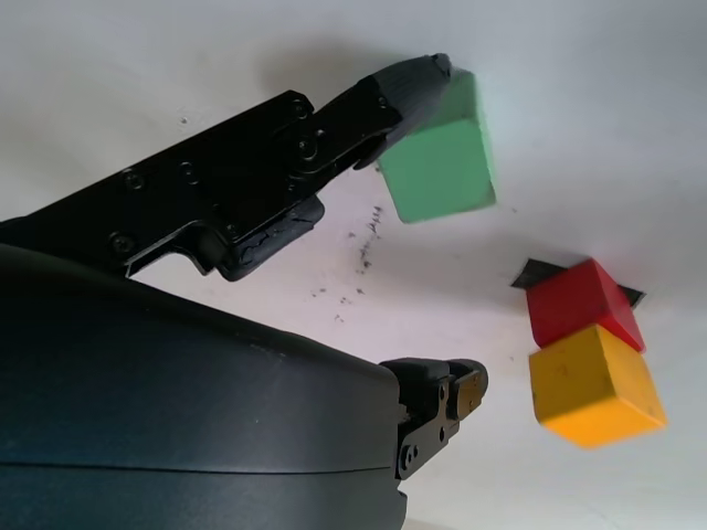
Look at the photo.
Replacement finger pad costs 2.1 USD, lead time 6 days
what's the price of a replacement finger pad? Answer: 2.1 USD
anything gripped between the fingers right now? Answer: No, nothing gripped; one fingertip overlaps the green block
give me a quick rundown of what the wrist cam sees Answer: A black gripper with its fingers open reaches in from the left over a whitish surface with some dark specks. A green block is by the upper finger, and a red block and a yellow-orange block sit next to each other on the right. There's a flat black patch partly hidden under or behind the red block.
Tell me how far into the scene the surface at (684, 322) sits, measured from the camera. Answer: 11.7 in
The green block near (443, 159): more than 9.3 in from the lens or not? Answer: no
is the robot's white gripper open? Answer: It's open, but the gripper is black
